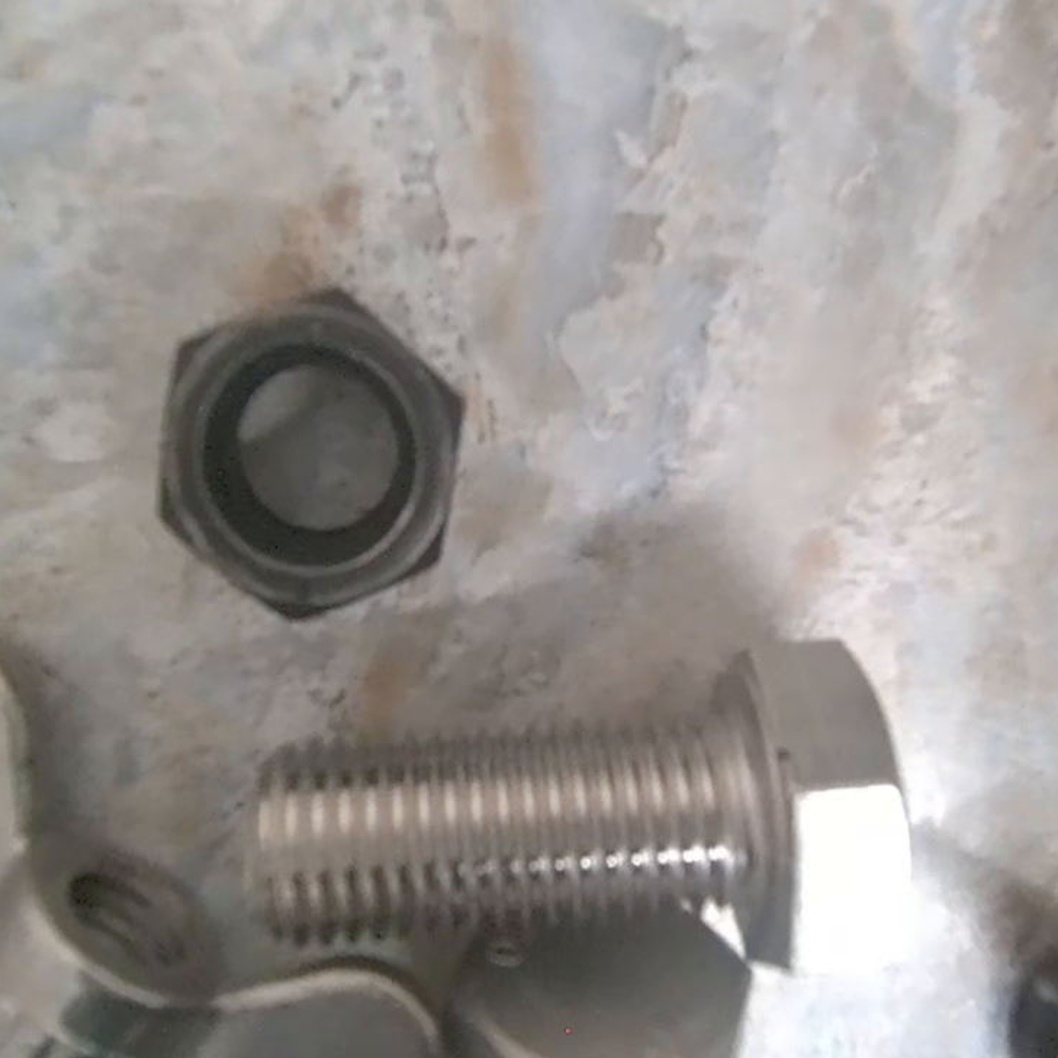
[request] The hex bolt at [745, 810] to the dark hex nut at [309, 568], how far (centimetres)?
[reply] That's roughly 3.7 cm.
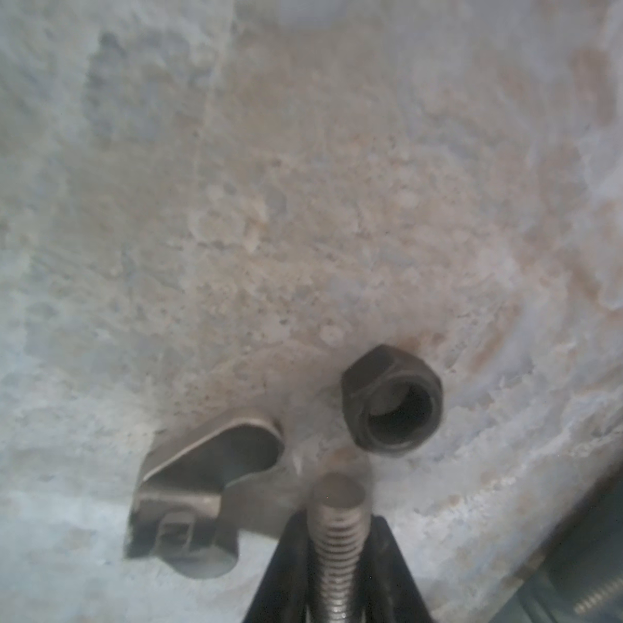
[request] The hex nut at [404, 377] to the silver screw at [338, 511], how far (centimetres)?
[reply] That's roughly 3.3 cm.
